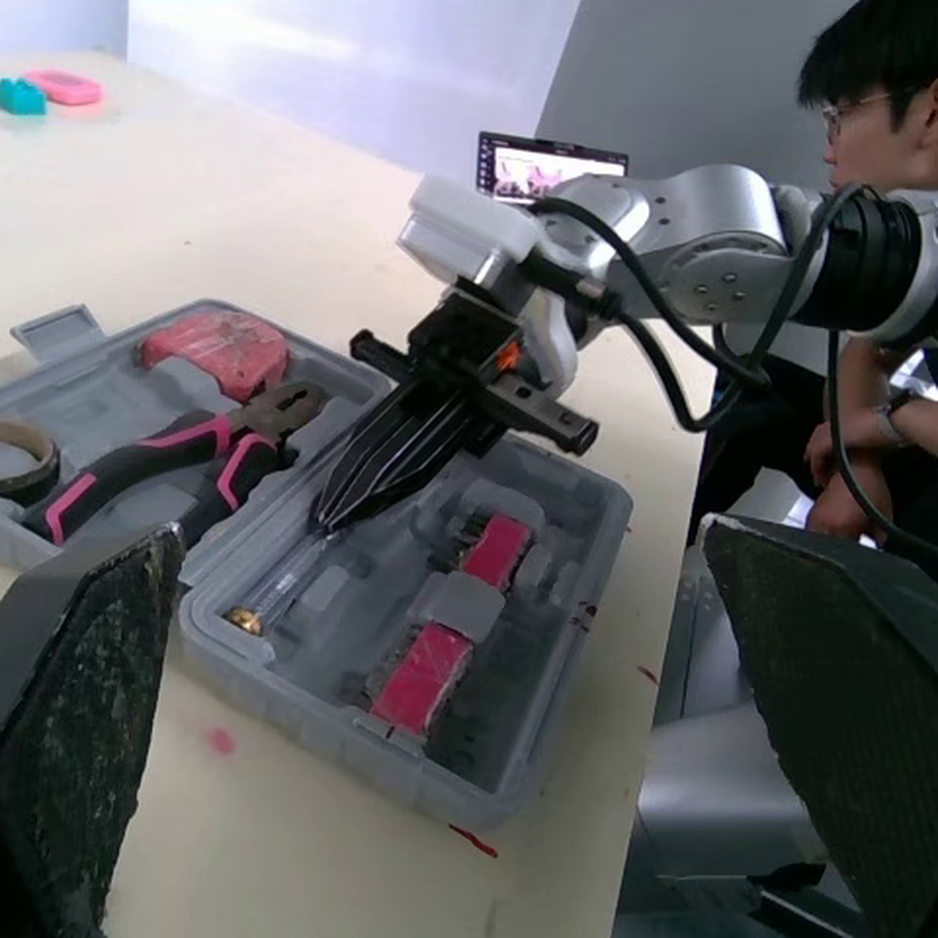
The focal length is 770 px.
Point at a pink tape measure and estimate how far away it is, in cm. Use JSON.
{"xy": [213, 350], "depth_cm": 35.3}
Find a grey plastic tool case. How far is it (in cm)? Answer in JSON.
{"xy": [559, 540], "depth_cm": 31.9}
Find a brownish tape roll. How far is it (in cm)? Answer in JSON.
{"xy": [0, 485], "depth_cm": 25.4}
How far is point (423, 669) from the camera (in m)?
0.236
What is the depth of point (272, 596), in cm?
25.0
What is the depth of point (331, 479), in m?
0.290
